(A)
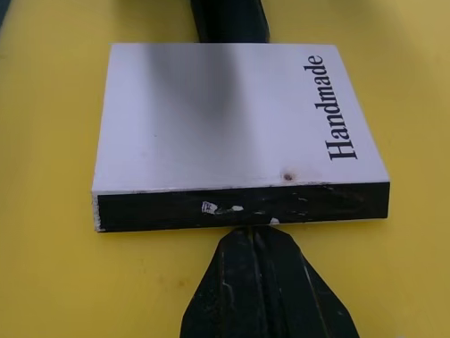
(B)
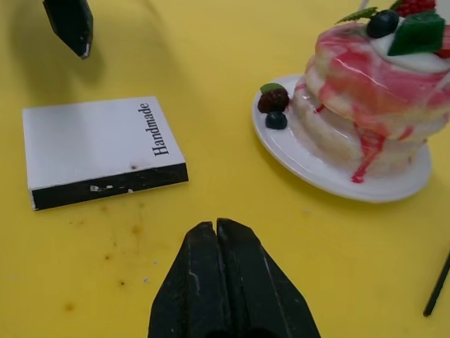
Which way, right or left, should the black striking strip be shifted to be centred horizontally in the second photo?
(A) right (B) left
(A) right
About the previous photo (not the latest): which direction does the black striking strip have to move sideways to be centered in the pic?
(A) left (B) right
(A) left
